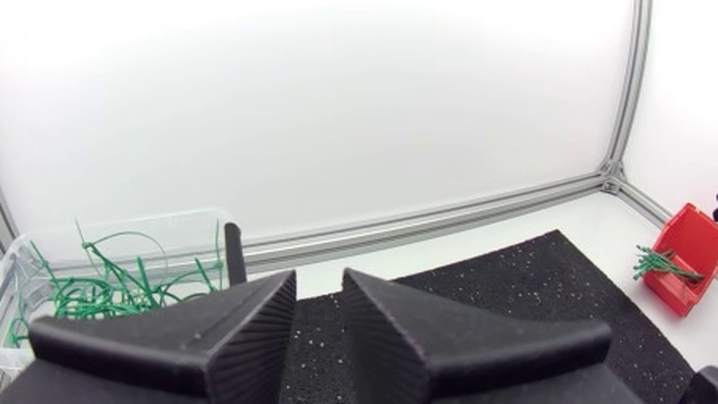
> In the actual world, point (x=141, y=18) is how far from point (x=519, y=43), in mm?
Estimated: 589 mm.
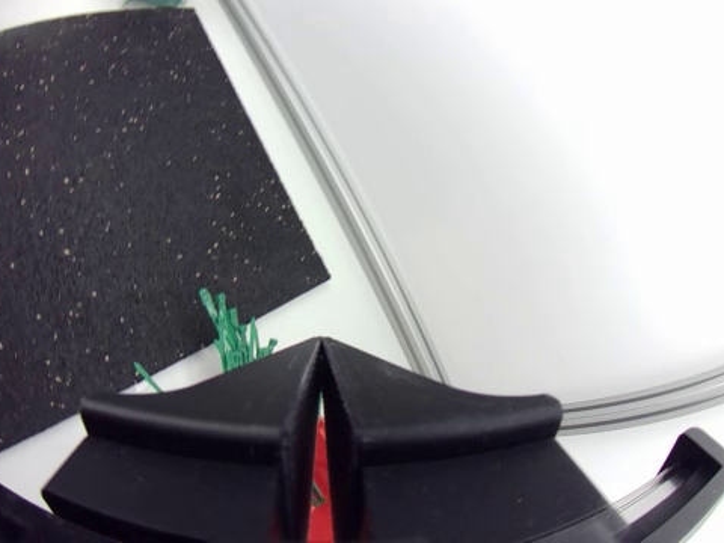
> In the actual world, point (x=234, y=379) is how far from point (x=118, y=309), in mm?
Estimated: 339 mm.
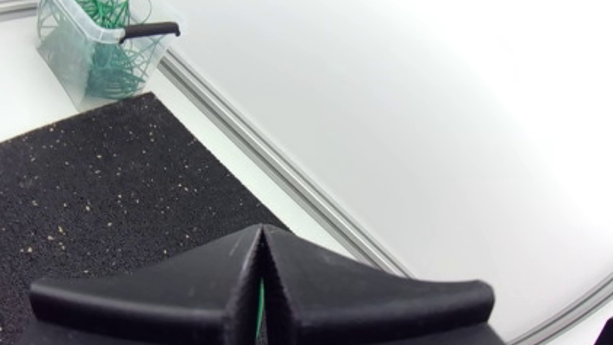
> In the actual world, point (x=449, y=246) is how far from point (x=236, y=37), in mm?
Estimated: 586 mm.
